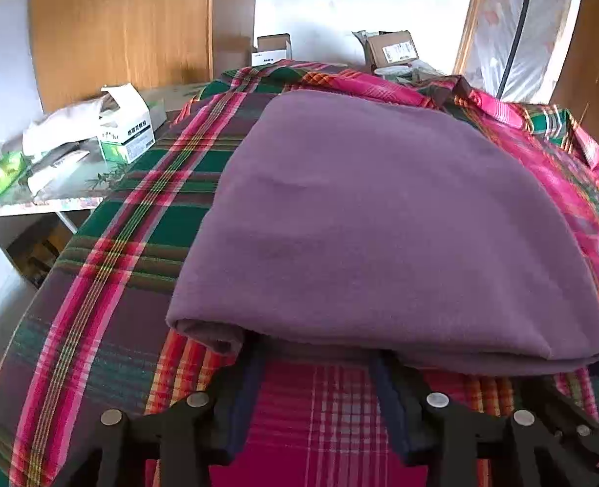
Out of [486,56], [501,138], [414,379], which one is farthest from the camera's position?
[486,56]

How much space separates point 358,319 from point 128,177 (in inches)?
9.01

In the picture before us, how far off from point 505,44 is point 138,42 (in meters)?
1.969

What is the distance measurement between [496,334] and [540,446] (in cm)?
4.5

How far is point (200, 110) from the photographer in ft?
1.010

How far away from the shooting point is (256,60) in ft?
4.002

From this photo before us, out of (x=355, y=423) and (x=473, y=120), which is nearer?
(x=355, y=423)

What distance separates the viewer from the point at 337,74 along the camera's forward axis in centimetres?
31.4

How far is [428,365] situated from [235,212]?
96 millimetres

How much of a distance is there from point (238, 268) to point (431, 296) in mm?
66

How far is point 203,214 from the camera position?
18.8 centimetres

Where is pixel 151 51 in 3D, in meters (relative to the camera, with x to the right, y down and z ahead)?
(-0.520, -0.670, 0.787)

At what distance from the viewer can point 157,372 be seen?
0.114 meters

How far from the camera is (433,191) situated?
5.11 inches

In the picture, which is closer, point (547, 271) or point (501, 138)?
point (547, 271)

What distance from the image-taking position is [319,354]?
115 mm

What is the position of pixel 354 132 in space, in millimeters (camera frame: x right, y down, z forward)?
(31, -65, 164)

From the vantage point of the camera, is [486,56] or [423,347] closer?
[423,347]

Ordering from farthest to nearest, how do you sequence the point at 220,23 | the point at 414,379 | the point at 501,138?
the point at 220,23, the point at 501,138, the point at 414,379

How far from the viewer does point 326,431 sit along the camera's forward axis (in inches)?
3.85

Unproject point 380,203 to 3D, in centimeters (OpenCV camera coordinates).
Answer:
(3.3, -1.7, 12.0)

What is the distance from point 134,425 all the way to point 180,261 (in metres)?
0.103

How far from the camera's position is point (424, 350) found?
91mm
